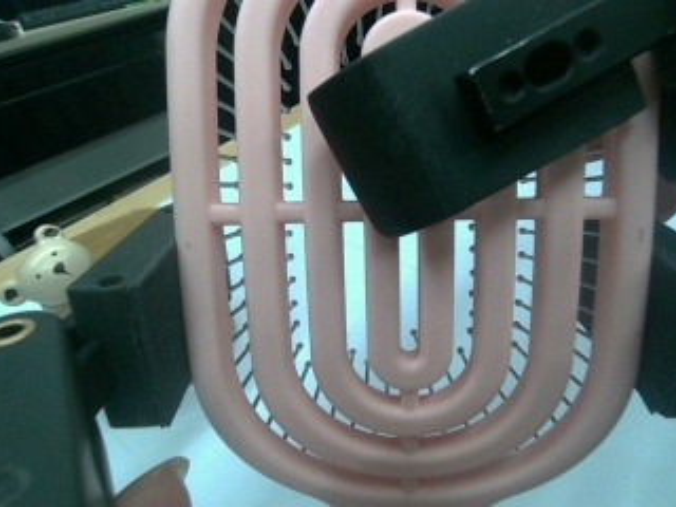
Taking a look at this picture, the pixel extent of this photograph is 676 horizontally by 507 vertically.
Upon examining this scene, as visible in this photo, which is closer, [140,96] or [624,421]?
[624,421]

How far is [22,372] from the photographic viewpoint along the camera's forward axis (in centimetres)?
6.3

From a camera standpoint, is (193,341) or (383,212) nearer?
(383,212)

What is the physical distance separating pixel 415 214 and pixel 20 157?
1.790 m

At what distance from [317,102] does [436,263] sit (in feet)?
0.125

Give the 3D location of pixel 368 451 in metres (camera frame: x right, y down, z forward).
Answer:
(0.006, 0.039, 0.090)

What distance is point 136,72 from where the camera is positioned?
1662 millimetres

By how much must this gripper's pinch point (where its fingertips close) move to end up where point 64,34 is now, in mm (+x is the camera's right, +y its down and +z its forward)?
(-621, -484, 960)

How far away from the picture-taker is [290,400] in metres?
0.090

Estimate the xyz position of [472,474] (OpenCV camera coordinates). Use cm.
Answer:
(2.8, 4.5, 9.2)

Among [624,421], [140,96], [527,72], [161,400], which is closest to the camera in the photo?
[527,72]

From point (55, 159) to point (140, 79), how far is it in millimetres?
397

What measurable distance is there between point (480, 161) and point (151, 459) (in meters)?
0.226

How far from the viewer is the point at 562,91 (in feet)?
0.198

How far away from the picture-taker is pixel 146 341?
76 millimetres

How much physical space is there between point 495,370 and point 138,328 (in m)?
0.063

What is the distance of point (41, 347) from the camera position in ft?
0.225

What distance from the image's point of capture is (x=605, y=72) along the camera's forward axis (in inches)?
2.40

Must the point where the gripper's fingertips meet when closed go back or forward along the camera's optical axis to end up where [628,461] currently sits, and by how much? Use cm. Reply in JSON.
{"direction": "forward", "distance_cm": 6.9}

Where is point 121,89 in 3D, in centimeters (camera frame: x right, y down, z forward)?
(-75.0, -57.1, 165.2)

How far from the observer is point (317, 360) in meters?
0.099

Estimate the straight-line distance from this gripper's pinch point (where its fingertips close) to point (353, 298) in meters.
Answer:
0.187

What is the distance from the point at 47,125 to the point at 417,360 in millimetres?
1795

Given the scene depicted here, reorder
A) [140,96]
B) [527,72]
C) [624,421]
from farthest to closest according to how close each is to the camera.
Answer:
[140,96]
[624,421]
[527,72]

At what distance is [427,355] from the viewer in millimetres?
84

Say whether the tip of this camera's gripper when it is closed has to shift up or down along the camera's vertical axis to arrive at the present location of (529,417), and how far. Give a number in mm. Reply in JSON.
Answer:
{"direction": "down", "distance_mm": 36}

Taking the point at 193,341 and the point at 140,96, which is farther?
the point at 140,96
